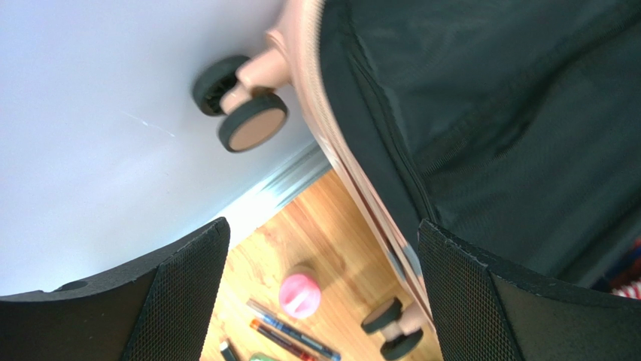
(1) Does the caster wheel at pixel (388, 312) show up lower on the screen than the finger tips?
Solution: Yes
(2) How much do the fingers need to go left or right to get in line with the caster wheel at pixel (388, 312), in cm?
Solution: Right: 6.9cm
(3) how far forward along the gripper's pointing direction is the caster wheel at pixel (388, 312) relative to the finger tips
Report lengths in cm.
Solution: Roughly 3.6cm
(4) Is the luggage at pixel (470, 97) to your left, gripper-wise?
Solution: No
